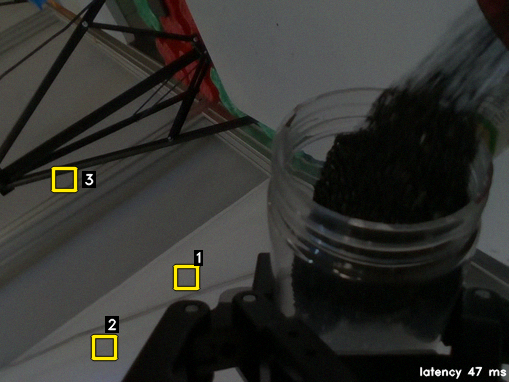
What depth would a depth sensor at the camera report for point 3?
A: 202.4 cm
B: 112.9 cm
B
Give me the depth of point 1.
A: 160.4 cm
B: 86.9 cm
B
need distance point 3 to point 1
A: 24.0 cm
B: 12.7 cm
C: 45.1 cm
C
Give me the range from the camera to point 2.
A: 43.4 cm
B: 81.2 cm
B
